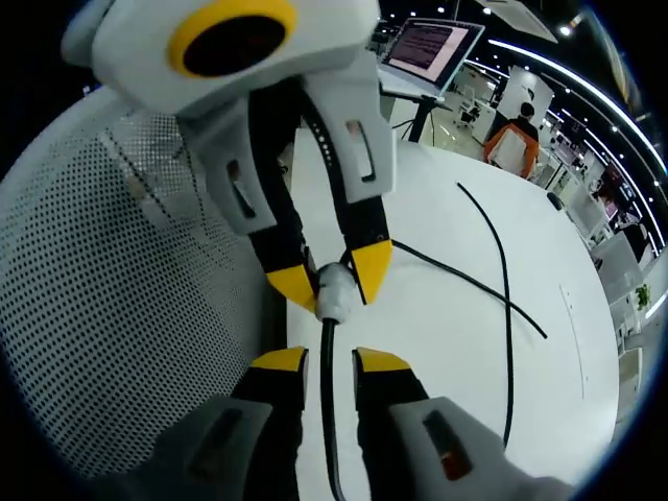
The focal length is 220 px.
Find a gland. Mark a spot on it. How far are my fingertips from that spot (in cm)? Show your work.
Where the fingertips would meet: at (341, 354), depth ≈ 12.5 cm
Gland: at (334, 294), depth ≈ 10.4 cm
Forward = object depth − fingertip depth = 10.4 − 12.5 = -2.1 cm
Right of the fingertips ≈ -0.4 cm
Down from the fingertips ≈ -4.2 cm
Total distance = √(forward² + right² + down²) = √((-2.1)² + (-0.4)² + (-4.2)²) = 4.7 cm
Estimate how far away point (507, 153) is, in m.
1.909
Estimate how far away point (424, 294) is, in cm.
24.4
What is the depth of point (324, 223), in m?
0.285
